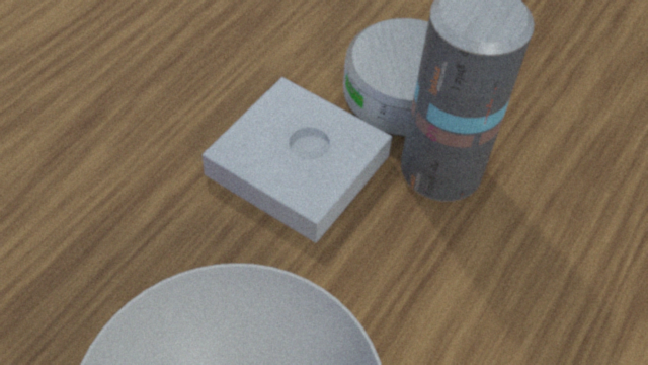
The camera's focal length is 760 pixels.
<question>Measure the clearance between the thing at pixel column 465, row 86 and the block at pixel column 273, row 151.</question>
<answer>9 mm</answer>
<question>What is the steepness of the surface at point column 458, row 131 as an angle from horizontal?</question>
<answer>90°</answer>
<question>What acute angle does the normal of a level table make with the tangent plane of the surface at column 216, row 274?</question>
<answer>5°</answer>
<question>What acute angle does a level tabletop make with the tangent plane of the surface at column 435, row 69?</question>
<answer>90°</answer>
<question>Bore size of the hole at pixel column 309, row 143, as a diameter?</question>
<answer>26 mm</answer>
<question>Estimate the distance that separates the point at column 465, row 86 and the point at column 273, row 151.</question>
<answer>134 mm</answer>
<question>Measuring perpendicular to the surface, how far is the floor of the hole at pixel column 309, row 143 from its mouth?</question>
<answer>5 mm</answer>
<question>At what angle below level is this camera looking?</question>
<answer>53°</answer>
